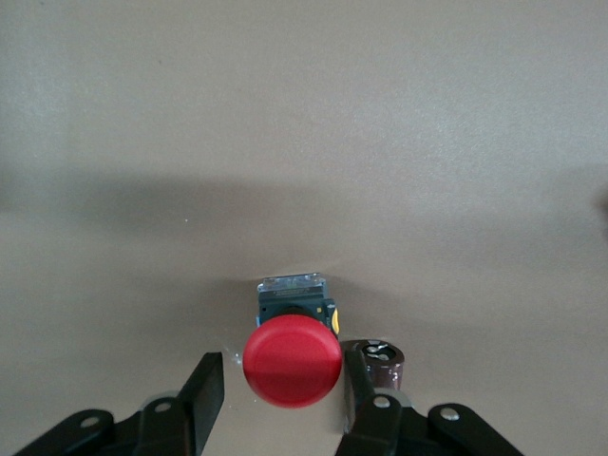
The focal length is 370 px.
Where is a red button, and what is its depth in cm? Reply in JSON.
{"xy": [292, 355], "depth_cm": 13.4}
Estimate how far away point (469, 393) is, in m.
0.228
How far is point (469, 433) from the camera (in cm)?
9.8
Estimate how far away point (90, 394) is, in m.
0.220
